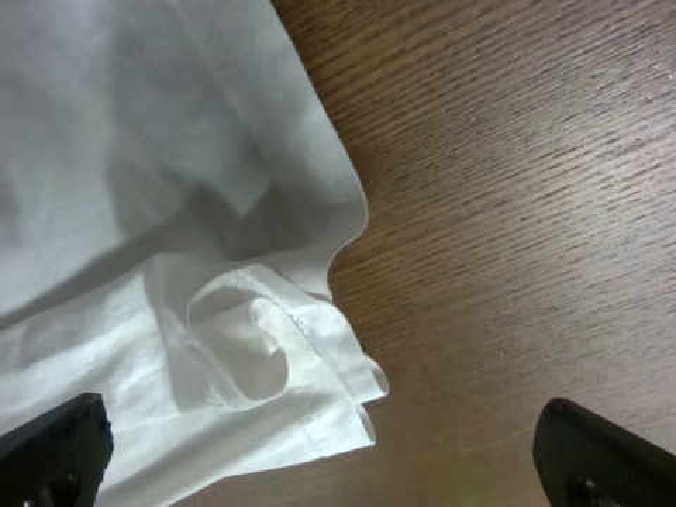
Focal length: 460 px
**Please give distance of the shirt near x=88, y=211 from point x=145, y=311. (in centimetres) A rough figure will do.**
3 centimetres

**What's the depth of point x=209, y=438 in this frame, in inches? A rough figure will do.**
7 inches

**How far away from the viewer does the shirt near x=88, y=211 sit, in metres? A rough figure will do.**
0.12 metres

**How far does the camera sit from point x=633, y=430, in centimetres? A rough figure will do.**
18 centimetres

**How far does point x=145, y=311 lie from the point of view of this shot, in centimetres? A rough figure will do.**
14 centimetres

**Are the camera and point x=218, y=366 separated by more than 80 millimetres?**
yes

